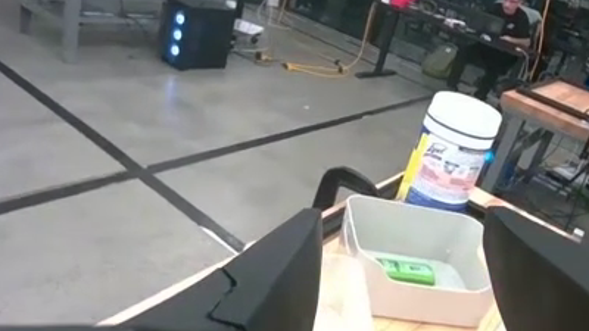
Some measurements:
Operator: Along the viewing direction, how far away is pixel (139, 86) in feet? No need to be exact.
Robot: 11
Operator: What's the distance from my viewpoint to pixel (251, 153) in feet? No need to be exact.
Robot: 9
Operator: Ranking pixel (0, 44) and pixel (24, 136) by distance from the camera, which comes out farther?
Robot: pixel (0, 44)
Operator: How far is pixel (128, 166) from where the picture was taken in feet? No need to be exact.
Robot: 8
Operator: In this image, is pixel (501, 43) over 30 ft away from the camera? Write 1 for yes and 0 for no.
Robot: 0
